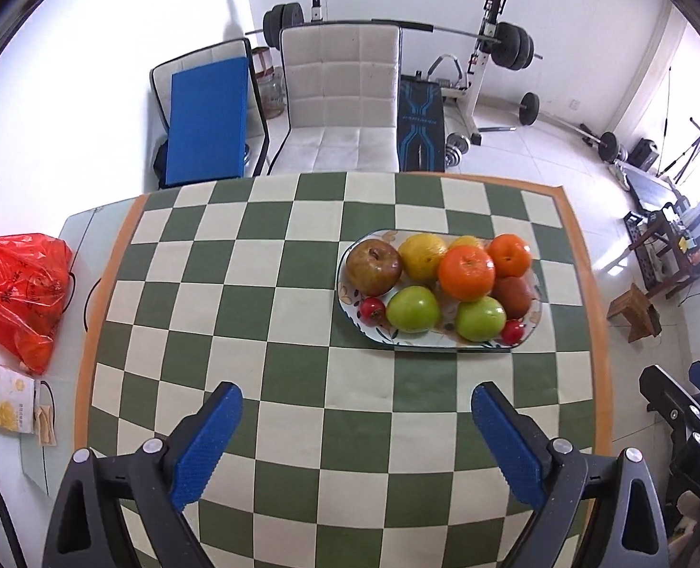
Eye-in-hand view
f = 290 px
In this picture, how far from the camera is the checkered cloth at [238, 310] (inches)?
14.6 inches
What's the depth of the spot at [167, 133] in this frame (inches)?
35.2 inches
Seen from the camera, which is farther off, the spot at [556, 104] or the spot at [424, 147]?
The spot at [556, 104]
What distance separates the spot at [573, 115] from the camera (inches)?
64.2 inches
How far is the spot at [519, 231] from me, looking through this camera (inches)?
16.3 inches
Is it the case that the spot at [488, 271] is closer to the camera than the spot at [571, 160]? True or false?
True
